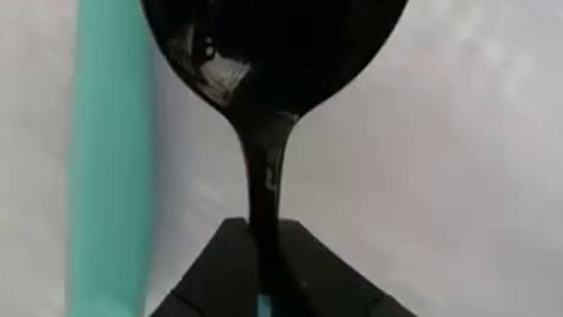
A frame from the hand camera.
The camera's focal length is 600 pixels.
Query: For this image, determine the depth of the spot at pixel (215, 301). A rough figure will do.
Result: 0.07 meters
Query: For this image, determine the depth of the spot at pixel (65, 17). A rough figure will do.
Result: 0.14 meters
Query: For this image, determine the depth of the spot at pixel (186, 110). A rough figure will do.
Result: 0.14 meters
Query: For this image, determine the depth of the spot at pixel (77, 200). A rough figure will do.
Result: 0.13 meters
Query: For this image, determine the depth of the spot at pixel (400, 182). A rough figure will do.
Result: 0.15 meters
Query: For this image, determine the depth of the spot at pixel (220, 206). A rough figure will do.
Result: 0.15 meters
Query: What is the distance between the camera and the spot at pixel (13, 204)? A rough figure will do.
Result: 0.14 meters
Query: Based on this photo, what's the distance between the spot at pixel (186, 110) and the spot at pixel (400, 182)? A rough figure will do.
Result: 0.06 meters
